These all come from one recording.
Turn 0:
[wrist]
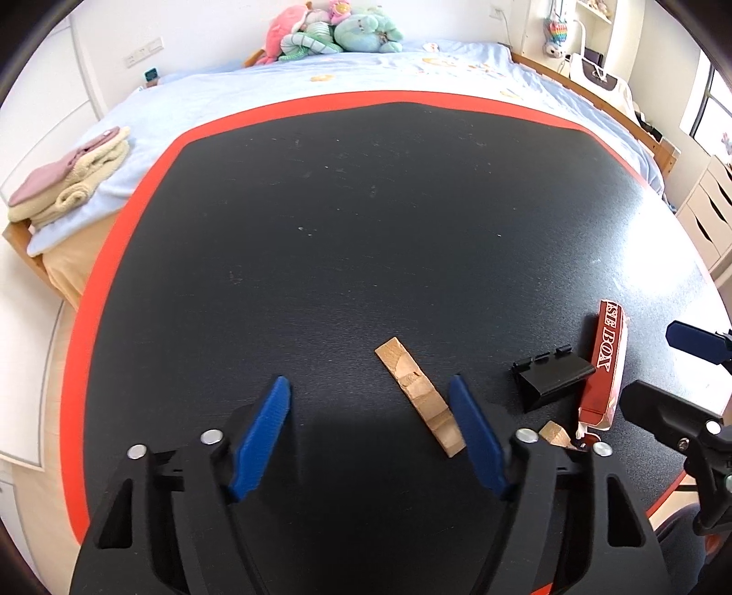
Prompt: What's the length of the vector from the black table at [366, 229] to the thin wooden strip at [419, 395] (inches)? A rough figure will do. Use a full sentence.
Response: The direct distance between the black table at [366, 229] and the thin wooden strip at [419, 395] works out to 4 inches.

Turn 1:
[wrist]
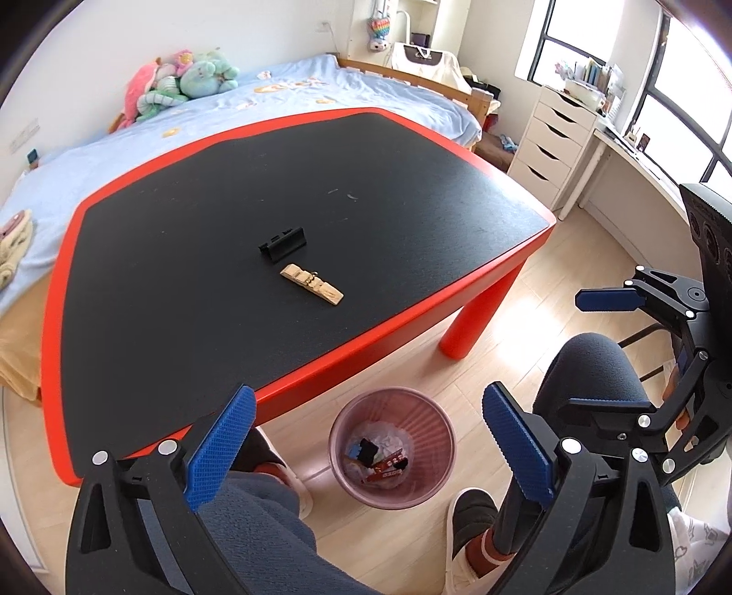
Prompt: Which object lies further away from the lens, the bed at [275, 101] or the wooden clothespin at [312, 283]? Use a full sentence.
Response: Of the bed at [275, 101] and the wooden clothespin at [312, 283], the camera is farther from the bed.

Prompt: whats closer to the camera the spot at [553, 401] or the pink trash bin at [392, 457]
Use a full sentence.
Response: In this photo, of the spot at [553, 401] and the pink trash bin at [392, 457], the one closer to the camera is the spot at [553, 401].

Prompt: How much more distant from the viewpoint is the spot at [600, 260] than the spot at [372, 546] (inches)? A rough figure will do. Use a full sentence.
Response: The spot at [600, 260] sits deeper in the scene than the spot at [372, 546], by 28 inches.

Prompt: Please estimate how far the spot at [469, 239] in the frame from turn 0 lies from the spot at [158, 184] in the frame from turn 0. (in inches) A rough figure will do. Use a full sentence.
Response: The 3D distance between the spot at [469, 239] in the frame from turn 0 and the spot at [158, 184] in the frame from turn 0 comes to 12 inches.

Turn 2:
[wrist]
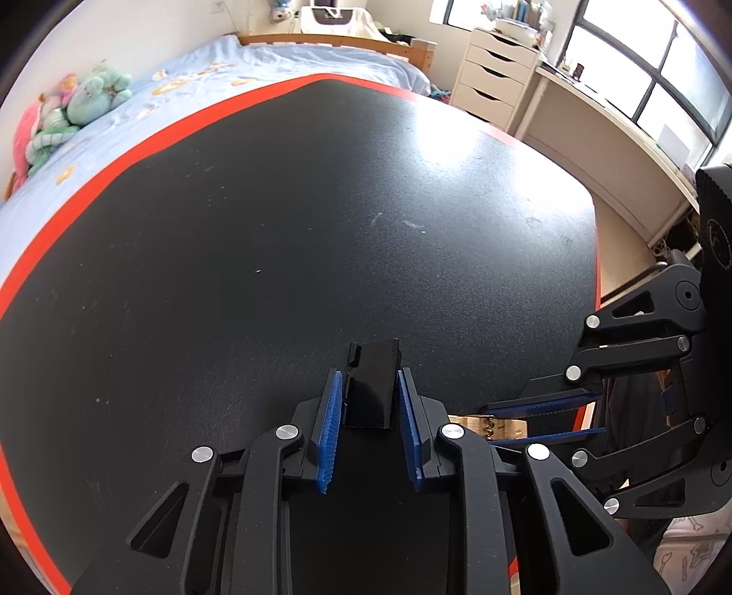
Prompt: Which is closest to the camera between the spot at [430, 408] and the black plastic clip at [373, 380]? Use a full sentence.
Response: Of the spot at [430, 408] and the black plastic clip at [373, 380], the one in front from the camera's view is the spot at [430, 408].

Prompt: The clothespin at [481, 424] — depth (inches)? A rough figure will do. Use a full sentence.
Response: The distance between the lens and the clothespin at [481, 424] is 5 inches.

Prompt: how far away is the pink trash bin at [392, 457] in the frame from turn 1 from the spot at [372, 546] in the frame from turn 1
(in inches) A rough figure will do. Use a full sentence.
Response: A straight line from the spot at [372, 546] in the frame from turn 1 to the pink trash bin at [392, 457] in the frame from turn 1 would be 9 inches long.

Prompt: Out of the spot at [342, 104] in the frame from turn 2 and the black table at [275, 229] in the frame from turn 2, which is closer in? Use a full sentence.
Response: Of the spot at [342, 104] in the frame from turn 2 and the black table at [275, 229] in the frame from turn 2, the one in front from the camera's view is the black table at [275, 229] in the frame from turn 2.

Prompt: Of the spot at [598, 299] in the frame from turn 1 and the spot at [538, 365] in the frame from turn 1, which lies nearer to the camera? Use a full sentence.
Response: Of the spot at [598, 299] in the frame from turn 1 and the spot at [538, 365] in the frame from turn 1, the lower depth value goes to the spot at [598, 299] in the frame from turn 1.

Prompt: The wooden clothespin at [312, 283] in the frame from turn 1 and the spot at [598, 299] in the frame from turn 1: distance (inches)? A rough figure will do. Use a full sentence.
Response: distance from the wooden clothespin at [312, 283] in the frame from turn 1 to the spot at [598, 299] in the frame from turn 1 is roughly 9 inches

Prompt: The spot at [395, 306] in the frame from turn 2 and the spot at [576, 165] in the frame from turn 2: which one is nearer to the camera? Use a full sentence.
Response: Depth-wise, of the spot at [395, 306] in the frame from turn 2 and the spot at [576, 165] in the frame from turn 2, the nearer is the spot at [395, 306] in the frame from turn 2.

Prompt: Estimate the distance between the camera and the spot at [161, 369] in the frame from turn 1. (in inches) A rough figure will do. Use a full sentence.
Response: The distance from the camera to the spot at [161, 369] in the frame from turn 1 is 7 inches.

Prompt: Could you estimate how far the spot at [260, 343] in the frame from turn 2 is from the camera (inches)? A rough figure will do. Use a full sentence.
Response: Relative to the camera, the spot at [260, 343] in the frame from turn 2 sits at a depth of 5 inches.

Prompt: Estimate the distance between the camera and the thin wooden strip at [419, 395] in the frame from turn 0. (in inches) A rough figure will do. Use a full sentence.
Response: By my estimate, the thin wooden strip at [419, 395] in the frame from turn 0 is 5 inches from the camera.

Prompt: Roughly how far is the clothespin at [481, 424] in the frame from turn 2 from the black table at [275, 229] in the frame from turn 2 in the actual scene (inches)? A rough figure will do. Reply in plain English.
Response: Straight-line distance, the clothespin at [481, 424] in the frame from turn 2 to the black table at [275, 229] in the frame from turn 2: 6 inches.

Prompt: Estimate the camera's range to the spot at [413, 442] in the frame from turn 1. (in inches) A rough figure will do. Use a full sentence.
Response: The estimated depth of the spot at [413, 442] in the frame from turn 1 from the camera is 23 inches.

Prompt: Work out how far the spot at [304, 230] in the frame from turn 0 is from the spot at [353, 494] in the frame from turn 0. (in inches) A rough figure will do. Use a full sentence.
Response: The estimated distance from the spot at [353, 494] in the frame from turn 0 to the spot at [304, 230] in the frame from turn 0 is 6 inches.

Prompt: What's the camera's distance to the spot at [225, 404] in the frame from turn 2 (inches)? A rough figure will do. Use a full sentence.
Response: The spot at [225, 404] in the frame from turn 2 lies at roughly 5 inches from the camera.

